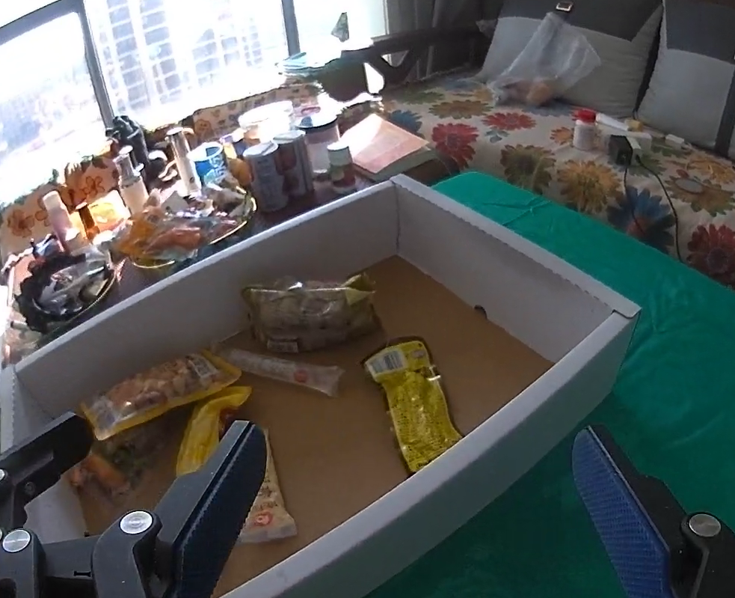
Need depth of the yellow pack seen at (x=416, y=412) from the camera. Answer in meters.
Roughly 0.387 m.
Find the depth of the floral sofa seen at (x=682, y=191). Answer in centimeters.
Its depth is about 78.4 cm.
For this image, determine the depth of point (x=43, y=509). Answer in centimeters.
About 28.0 cm.
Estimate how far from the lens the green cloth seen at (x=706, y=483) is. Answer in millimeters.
Roughly 286 mm.
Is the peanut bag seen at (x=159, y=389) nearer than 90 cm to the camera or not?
Yes
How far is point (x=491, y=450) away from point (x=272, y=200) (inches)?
My estimate is 28.4 in.
